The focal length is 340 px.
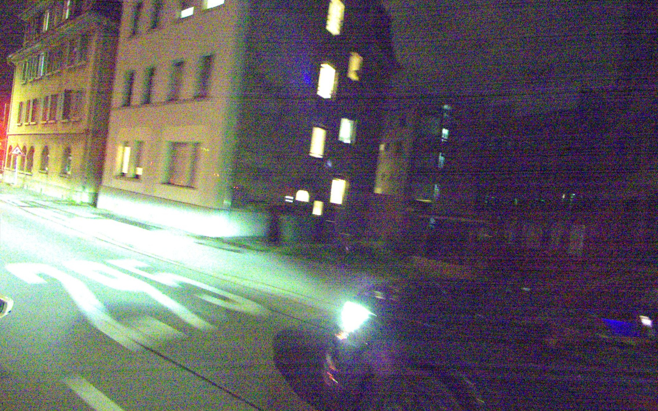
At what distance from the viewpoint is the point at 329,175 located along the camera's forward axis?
644 inches

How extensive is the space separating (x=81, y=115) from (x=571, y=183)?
5575cm

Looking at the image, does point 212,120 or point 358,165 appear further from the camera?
point 358,165

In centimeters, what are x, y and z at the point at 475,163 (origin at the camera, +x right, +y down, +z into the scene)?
(1493, -505, 3486)

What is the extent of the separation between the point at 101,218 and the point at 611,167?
92.9 ft

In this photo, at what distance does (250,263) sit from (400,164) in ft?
101

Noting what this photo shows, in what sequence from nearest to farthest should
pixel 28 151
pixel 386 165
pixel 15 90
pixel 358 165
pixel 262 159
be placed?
pixel 262 159 → pixel 358 165 → pixel 28 151 → pixel 15 90 → pixel 386 165

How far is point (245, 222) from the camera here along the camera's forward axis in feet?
40.8

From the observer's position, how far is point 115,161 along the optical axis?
16.0 m

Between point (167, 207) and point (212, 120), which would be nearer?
point (212, 120)

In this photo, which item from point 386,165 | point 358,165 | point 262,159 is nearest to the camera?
point 262,159

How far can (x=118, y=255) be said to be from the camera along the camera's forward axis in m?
7.50

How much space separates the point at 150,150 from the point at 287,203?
604 centimetres

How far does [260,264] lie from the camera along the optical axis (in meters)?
7.93

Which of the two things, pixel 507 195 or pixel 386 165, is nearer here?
pixel 386 165

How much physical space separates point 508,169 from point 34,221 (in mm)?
55468

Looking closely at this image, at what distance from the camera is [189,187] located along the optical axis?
40.2 feet

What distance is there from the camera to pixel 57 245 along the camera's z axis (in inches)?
303

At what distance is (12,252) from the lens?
6.41m

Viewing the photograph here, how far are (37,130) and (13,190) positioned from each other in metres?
4.42

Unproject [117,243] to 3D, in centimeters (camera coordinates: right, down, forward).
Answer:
(-563, 73, 894)

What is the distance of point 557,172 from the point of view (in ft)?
151

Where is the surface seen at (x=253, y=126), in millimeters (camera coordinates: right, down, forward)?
(-2815, -3075, 12286)
